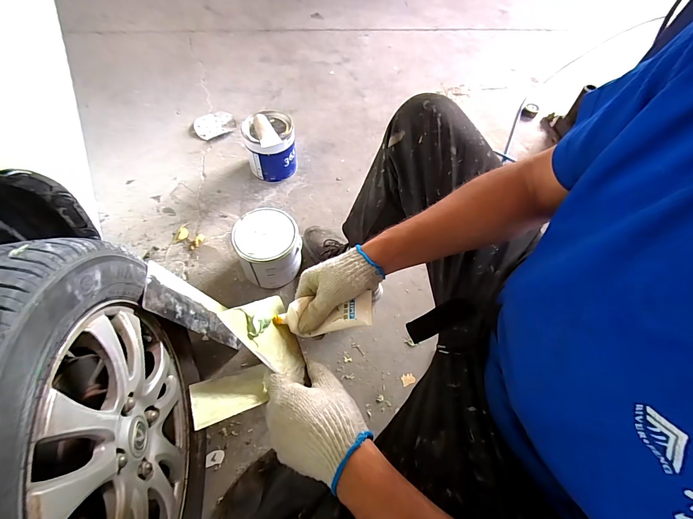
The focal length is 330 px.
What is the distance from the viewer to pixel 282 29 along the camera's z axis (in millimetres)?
1529

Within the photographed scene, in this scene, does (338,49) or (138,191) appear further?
(338,49)

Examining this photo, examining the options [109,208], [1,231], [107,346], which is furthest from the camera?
[109,208]

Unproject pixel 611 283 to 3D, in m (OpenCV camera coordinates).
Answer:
(0.181, 0.016, 0.225)

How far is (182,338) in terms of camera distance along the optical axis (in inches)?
25.60

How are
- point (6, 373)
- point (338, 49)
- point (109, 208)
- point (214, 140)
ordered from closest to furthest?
point (6, 373) → point (109, 208) → point (214, 140) → point (338, 49)

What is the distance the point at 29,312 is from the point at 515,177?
509mm

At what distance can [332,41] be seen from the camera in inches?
58.51

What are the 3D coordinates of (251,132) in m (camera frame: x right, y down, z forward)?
(-0.275, -0.366, 0.946)

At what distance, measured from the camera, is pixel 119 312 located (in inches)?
18.86

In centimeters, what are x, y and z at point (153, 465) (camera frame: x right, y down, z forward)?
(-28.3, 30.2, 48.1)

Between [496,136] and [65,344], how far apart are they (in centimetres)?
132.9

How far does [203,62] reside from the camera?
135.6 centimetres

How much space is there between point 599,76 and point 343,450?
6.343 ft

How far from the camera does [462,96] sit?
132.7cm

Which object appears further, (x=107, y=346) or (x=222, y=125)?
(x=222, y=125)

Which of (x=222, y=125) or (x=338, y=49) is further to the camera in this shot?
(x=338, y=49)

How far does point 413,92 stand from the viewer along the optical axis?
130.8 cm

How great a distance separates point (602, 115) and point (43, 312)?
53.2 cm

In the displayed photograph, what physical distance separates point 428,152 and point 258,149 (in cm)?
58.1

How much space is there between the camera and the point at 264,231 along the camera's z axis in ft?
2.57

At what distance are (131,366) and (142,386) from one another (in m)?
0.05

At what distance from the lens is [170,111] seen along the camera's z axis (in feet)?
4.00
